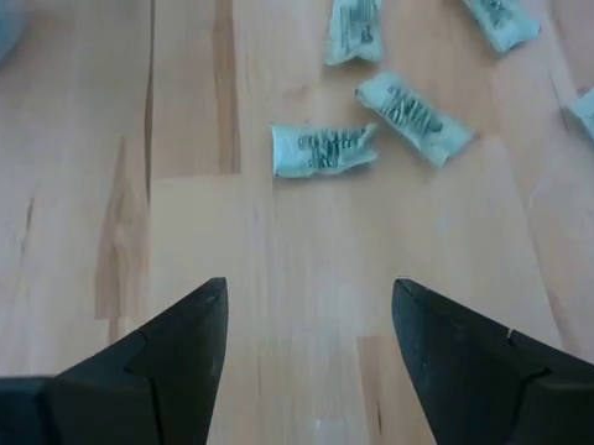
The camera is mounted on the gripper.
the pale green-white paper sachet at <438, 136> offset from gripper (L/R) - right 68 mm
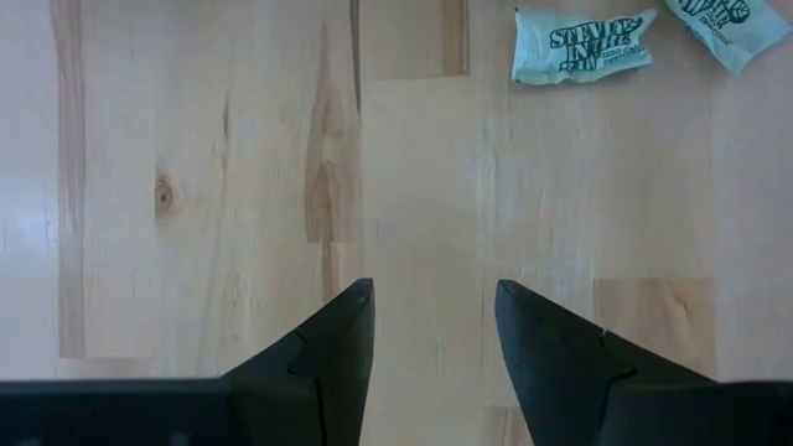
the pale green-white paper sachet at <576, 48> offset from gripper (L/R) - right 53 mm
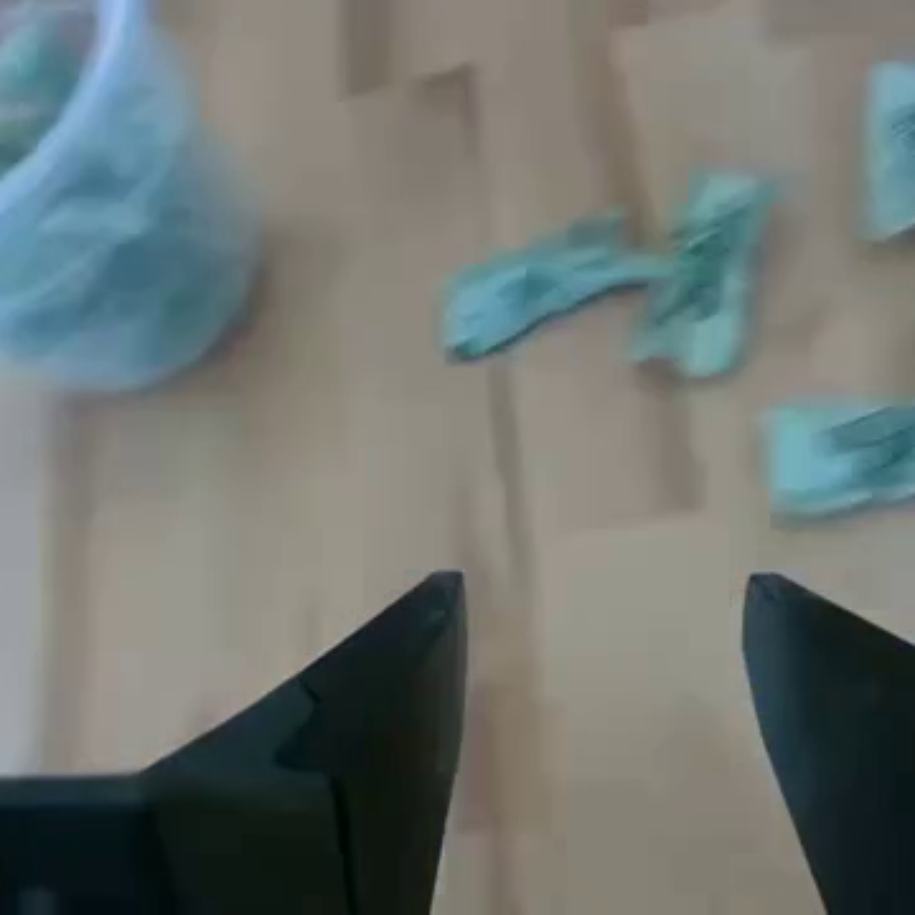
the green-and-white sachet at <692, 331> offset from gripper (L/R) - right 29 mm
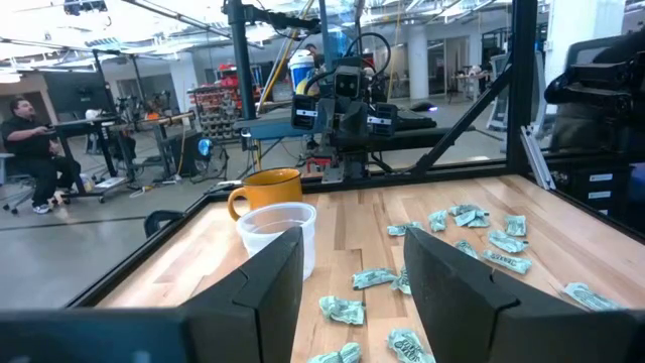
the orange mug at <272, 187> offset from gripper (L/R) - left 84 mm
